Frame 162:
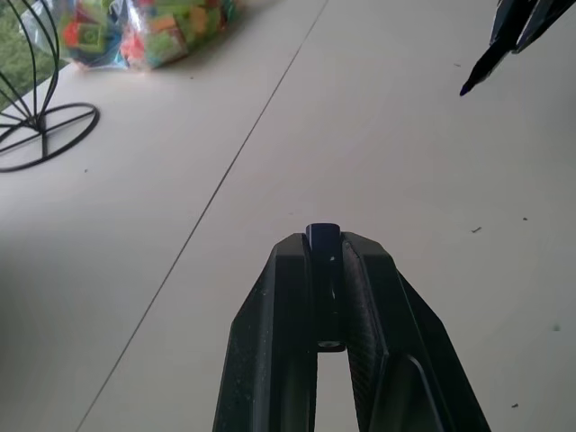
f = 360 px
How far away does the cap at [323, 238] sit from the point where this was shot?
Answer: Its depth is about 9.3 centimeters.
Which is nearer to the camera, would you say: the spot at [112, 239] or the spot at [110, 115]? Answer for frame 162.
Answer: the spot at [112, 239]
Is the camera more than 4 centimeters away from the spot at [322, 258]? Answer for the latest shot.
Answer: yes
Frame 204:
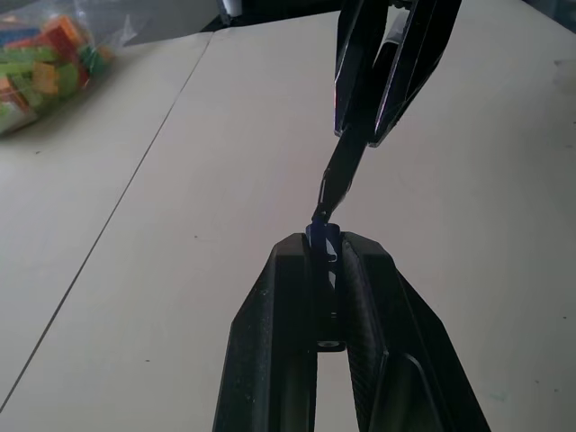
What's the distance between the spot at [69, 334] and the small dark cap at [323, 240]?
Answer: Roughly 15.7 centimeters.
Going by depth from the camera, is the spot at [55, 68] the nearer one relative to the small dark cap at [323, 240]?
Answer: no
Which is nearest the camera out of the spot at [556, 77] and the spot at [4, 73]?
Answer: The spot at [556, 77] is closer.
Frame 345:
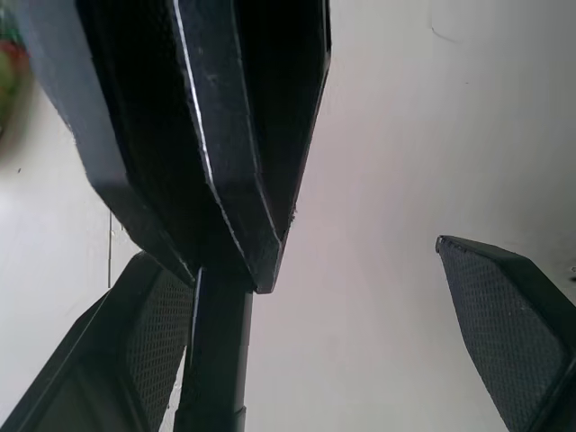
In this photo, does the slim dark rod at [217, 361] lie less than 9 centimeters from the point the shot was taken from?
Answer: yes
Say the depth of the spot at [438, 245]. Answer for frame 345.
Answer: 10.6 centimeters or so.
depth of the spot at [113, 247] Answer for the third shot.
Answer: I'd estimate 20.1 centimeters.
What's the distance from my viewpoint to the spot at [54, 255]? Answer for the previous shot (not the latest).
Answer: Estimated at 22.2 centimeters.
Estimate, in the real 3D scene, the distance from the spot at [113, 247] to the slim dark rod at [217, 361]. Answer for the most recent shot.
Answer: 16.8 centimeters
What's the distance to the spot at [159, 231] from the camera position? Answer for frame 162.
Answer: Looks like 24.4 centimeters.
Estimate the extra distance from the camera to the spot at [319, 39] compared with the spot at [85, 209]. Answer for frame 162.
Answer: About 13.1 centimeters.
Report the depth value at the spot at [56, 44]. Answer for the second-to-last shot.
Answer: 38.6 centimeters from the camera.
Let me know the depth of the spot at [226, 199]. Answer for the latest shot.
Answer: Estimated at 5.1 centimeters.
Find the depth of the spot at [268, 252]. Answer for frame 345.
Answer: Around 6.1 centimeters.
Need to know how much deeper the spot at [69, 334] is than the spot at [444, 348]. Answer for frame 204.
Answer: Something like 11.7 centimeters.
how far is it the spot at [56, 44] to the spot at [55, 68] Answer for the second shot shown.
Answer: Best guess: 4.0 centimeters.
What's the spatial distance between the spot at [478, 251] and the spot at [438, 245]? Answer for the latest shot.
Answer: ~2.4 centimeters
